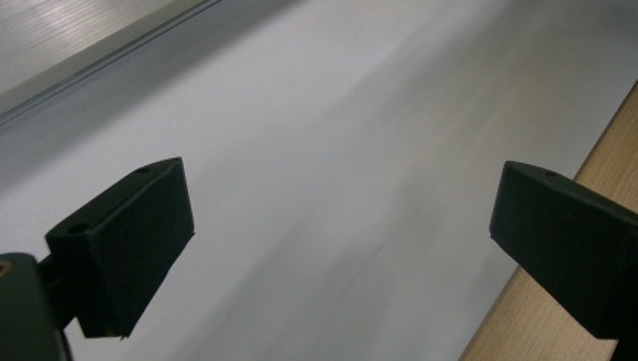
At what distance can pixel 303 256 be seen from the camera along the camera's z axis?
0.440ft

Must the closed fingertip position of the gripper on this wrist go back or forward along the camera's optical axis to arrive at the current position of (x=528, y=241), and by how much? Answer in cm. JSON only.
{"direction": "back", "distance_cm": 3.2}

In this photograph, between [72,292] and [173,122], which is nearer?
[72,292]

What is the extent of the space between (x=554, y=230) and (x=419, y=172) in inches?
3.29

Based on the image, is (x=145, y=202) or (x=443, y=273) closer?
(x=145, y=202)

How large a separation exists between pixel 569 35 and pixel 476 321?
19.7cm

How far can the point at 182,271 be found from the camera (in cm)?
13.2

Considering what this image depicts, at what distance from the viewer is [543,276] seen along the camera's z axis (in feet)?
0.248

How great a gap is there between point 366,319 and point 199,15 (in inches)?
8.63

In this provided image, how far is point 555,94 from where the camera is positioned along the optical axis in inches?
7.08

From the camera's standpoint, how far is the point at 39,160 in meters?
0.163

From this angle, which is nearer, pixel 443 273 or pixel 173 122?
pixel 443 273

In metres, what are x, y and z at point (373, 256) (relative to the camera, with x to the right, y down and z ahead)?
(0.022, 0.031, 0.134)

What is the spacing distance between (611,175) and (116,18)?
28.7 cm

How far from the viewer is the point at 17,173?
0.159 meters

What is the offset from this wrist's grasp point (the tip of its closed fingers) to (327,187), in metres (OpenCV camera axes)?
(-0.006, 0.001, 0.040)

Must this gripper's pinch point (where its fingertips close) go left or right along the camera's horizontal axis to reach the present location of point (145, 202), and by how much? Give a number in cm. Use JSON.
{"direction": "left", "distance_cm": 5.0}

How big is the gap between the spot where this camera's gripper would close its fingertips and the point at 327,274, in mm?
41

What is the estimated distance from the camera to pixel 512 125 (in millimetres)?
168

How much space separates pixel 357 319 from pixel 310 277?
0.024 metres

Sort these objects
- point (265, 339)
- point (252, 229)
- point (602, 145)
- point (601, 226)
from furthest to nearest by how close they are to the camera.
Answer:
point (602, 145) → point (252, 229) → point (265, 339) → point (601, 226)

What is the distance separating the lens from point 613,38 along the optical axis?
8.06 inches

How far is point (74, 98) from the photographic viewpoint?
0.185 m

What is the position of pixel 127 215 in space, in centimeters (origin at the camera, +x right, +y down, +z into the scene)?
(-4.1, 0.7, 6.9)

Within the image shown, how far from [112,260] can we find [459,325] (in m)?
0.114

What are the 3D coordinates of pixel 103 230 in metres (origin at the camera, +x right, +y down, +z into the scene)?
(-0.042, 0.010, 0.063)

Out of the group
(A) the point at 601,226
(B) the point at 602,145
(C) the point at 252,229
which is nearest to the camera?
(A) the point at 601,226
